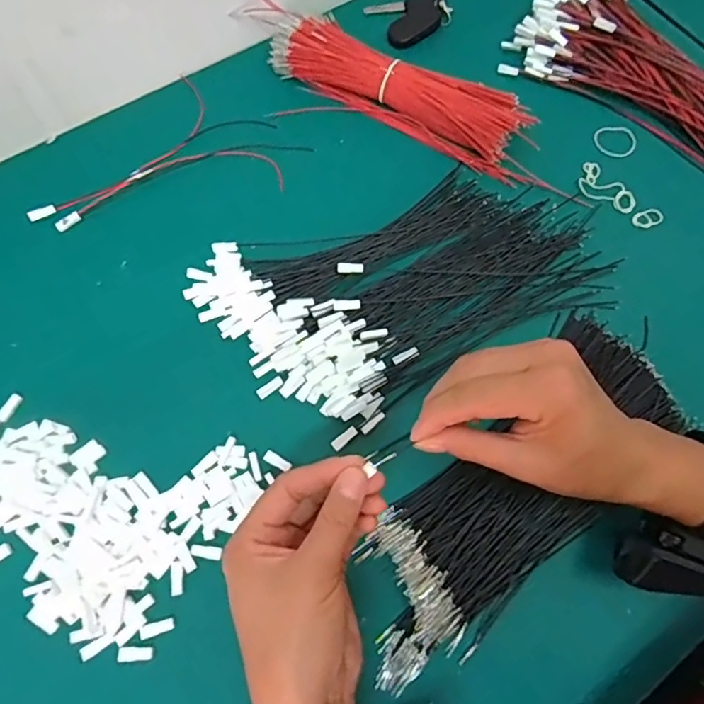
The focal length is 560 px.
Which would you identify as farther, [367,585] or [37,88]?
[37,88]

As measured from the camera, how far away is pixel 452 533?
359mm

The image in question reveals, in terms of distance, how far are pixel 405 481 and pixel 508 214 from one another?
0.759 ft

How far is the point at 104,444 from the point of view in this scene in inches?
16.24

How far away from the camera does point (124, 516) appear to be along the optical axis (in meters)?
0.390

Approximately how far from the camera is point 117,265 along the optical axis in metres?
0.460

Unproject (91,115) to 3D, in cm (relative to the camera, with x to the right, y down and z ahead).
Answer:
(-23.0, -21.2, 50.2)

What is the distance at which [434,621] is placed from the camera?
1.163 ft

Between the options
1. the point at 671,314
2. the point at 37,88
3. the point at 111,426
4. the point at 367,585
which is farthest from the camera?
the point at 671,314

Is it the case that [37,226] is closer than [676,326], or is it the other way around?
[37,226]

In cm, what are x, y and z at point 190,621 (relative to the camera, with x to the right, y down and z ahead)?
(-9.7, 16.3, 37.3)

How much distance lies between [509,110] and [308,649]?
0.414 m

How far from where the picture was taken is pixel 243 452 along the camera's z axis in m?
0.403

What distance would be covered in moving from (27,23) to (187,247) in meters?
0.199

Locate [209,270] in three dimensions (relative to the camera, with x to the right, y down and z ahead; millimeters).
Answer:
(-109, -65, 443)

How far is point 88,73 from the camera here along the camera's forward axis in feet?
1.545

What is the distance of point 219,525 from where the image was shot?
390 millimetres

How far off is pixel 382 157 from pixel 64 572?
37.9 cm

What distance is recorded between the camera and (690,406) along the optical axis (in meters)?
0.695

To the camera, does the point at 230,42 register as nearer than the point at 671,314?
Yes

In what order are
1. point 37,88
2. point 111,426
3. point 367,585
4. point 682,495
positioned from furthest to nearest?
point 37,88
point 111,426
point 367,585
point 682,495

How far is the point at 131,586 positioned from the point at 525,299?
331 millimetres

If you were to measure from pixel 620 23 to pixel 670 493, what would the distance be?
42.6cm
